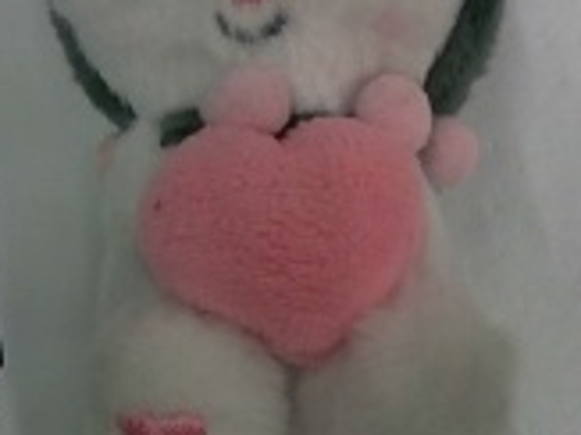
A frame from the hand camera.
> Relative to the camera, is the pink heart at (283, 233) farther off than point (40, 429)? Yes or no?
No.
